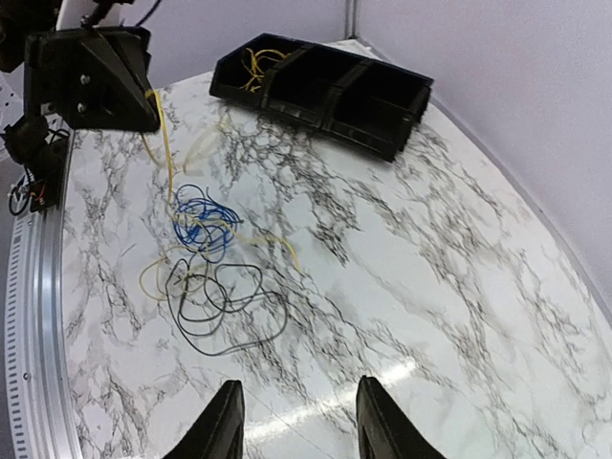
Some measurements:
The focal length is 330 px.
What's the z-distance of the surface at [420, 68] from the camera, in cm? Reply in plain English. From the viewpoint of this photo, the surface at [420, 68] is 61.2 cm away.
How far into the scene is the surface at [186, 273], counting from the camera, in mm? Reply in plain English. Seen from the camera, the surface at [186, 273] lies at a depth of 396 mm.
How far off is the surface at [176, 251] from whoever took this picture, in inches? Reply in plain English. From where the picture was taken, the surface at [176, 251] is about 16.3 in away.
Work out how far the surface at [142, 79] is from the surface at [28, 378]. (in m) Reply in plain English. The segment joining the surface at [142, 79] and the surface at [28, 378] has a length of 0.424 m.
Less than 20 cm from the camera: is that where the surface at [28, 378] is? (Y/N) N
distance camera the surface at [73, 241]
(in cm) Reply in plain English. The range from the camera to the surface at [73, 241] is 43.1 cm.
